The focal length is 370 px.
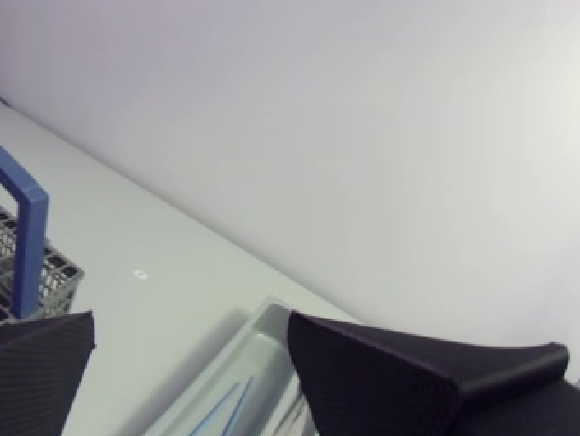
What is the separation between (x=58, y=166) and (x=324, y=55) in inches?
22.41

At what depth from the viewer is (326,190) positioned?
2.328ft

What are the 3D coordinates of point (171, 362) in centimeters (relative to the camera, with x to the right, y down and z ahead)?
(-12.9, 16.7, 39.0)

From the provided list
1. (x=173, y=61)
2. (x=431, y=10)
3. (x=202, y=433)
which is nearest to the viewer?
(x=202, y=433)

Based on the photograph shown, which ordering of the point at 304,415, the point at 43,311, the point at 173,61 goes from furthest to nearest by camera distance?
the point at 173,61 > the point at 304,415 > the point at 43,311

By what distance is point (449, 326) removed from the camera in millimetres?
723

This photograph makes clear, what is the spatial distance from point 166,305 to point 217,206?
0.31m

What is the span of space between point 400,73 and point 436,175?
195mm

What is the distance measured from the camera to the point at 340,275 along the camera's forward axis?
741 millimetres

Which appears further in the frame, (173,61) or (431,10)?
(173,61)

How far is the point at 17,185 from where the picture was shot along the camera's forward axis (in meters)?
0.17

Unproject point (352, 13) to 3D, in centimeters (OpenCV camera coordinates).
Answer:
(13.7, -37.5, 62.3)

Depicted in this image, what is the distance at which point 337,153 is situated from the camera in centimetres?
69.1

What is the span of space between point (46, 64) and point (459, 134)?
3.129ft

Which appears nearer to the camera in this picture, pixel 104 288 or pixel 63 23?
pixel 104 288

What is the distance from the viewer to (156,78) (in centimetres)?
71.1

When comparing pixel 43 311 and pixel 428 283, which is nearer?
pixel 43 311

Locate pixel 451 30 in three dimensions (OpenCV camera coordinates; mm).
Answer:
(325, -342, 598)

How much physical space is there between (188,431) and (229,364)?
4.44 inches

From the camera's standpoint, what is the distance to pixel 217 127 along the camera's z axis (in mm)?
717

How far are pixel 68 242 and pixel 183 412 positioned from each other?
0.32 m

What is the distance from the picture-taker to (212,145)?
28.60 inches

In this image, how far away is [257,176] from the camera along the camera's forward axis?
726mm
